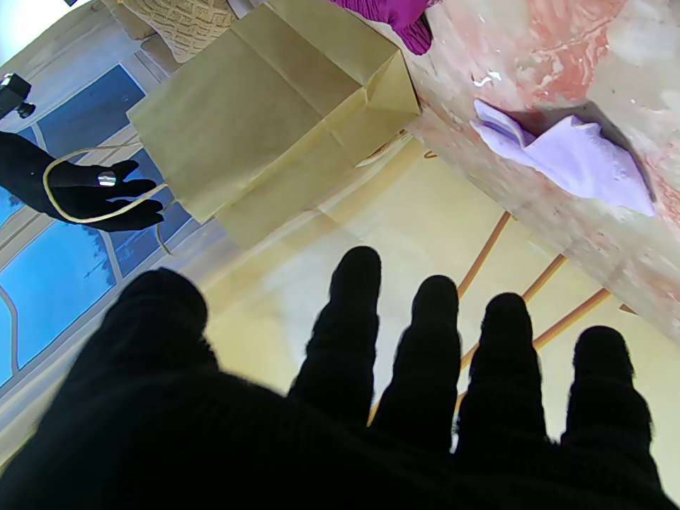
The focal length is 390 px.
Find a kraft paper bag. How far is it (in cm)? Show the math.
Position in the image: (290, 100)
Opposite edges: (175, 197), (373, 31)
Apparent size = √((373 - 175)² + (197 - 31)²) = 258 px
Physical size ≈ 27.3 cm
Depth = focal length × physical size / apparent size = 390 × 27.3 / 258 = 41.3 cm
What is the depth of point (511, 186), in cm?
44.6
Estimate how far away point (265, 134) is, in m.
0.41
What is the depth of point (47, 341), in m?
0.56
